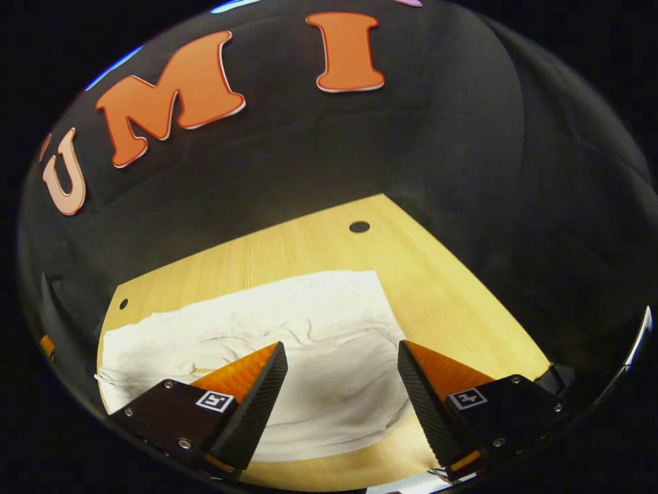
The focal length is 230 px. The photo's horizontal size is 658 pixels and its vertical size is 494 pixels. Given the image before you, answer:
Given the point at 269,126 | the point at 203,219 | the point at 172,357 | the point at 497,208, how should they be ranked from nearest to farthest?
the point at 172,357 < the point at 269,126 < the point at 203,219 < the point at 497,208

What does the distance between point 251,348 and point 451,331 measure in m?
0.246

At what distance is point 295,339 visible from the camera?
233 millimetres

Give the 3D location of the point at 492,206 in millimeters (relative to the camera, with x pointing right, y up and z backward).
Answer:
(611, 177, -646)

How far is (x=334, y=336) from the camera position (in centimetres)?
22.4

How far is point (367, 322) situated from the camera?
0.232 m

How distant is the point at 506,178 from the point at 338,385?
2.618ft

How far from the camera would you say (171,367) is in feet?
0.742

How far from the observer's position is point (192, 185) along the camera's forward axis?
18.38 inches

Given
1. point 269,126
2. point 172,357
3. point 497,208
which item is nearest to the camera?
point 172,357

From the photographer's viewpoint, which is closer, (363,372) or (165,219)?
(363,372)

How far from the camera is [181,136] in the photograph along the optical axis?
334 mm

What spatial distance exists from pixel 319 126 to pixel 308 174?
146mm

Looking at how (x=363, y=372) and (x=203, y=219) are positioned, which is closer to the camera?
(x=363, y=372)

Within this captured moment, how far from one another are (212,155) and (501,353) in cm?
67.5

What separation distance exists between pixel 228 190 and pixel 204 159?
4.50 inches

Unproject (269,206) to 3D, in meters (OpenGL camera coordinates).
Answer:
(-0.159, 0.122, -0.565)

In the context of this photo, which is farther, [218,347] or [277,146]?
[277,146]

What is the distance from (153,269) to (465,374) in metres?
0.806

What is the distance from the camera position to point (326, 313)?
243 mm

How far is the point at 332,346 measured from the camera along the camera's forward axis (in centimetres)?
21.8

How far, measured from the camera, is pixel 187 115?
0.295 metres

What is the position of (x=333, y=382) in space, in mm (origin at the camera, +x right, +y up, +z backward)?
(3, -164, -194)
